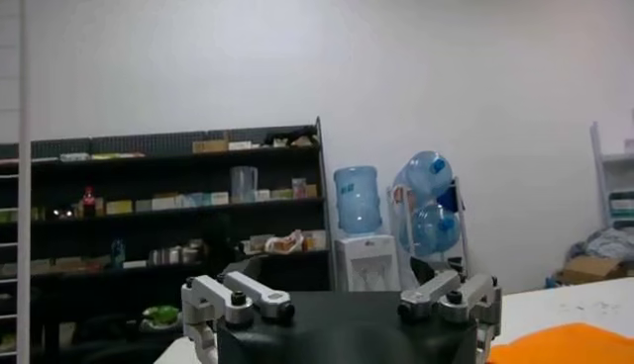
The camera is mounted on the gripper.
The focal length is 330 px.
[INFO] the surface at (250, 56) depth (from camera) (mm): 2240
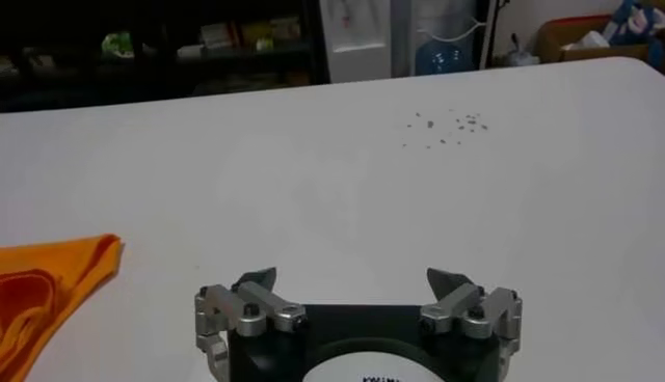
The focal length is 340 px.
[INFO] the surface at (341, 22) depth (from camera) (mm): 1499
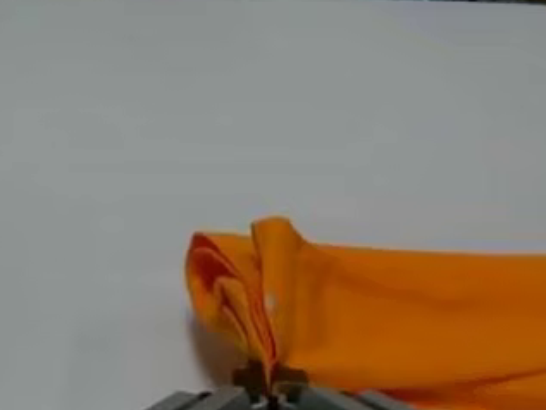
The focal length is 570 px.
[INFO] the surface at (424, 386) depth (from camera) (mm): 264
